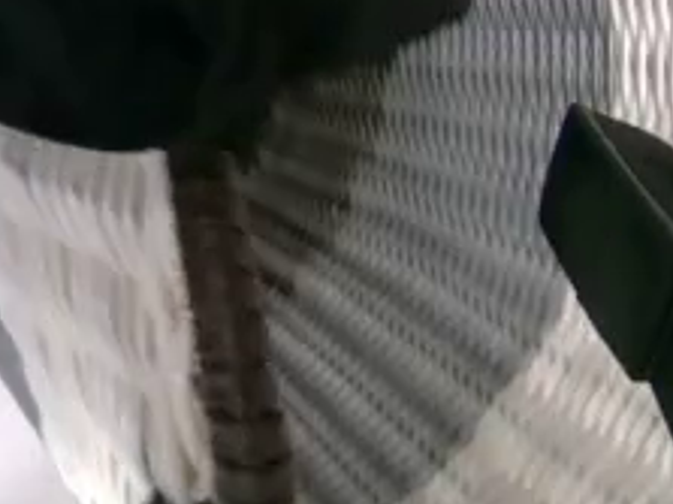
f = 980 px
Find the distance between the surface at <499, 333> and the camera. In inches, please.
21.2
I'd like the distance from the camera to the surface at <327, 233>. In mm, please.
619
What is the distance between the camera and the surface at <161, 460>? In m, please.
0.244
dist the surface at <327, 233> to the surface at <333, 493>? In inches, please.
6.3
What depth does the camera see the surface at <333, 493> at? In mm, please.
536
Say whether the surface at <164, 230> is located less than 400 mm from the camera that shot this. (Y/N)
Y.
